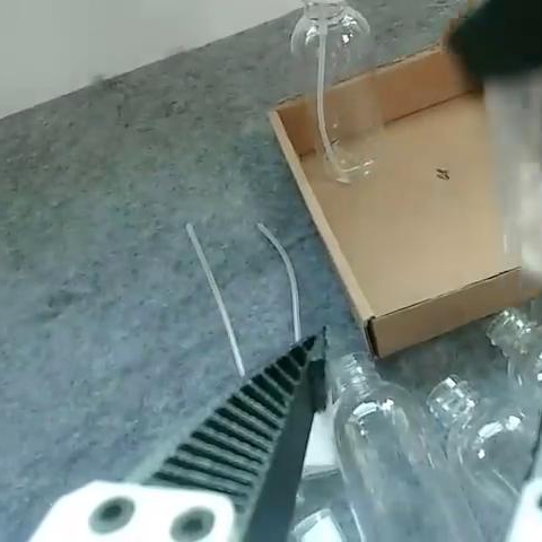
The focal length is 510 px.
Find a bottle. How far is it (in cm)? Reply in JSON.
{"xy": [404, 497], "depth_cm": 21.0}
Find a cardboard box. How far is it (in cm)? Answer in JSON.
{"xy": [412, 234], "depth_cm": 27.8}
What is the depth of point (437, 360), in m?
0.239
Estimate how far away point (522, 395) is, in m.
0.225
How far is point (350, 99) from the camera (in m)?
0.281
